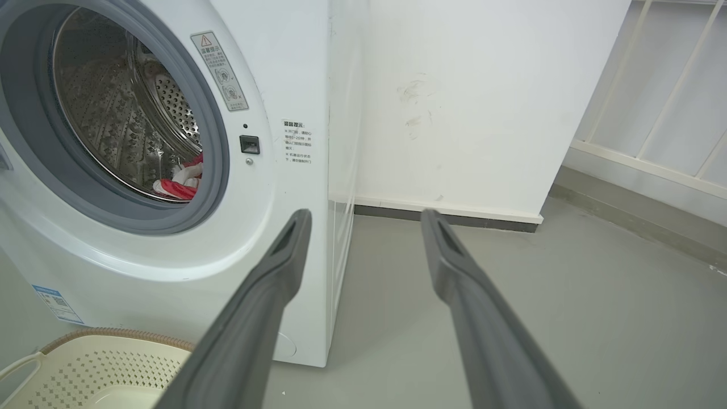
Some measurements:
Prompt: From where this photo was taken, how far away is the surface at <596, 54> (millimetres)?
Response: That's 713 mm.

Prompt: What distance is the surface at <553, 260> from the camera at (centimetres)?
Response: Approximately 91.7 cm.

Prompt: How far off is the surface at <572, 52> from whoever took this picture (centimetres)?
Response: 72.0 cm or so.

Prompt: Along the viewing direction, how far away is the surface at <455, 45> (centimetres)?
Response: The depth is 75.6 cm.

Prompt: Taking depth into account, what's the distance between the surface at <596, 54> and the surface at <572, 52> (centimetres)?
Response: My estimate is 6.4 cm.

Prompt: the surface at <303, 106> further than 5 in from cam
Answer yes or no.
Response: Yes.

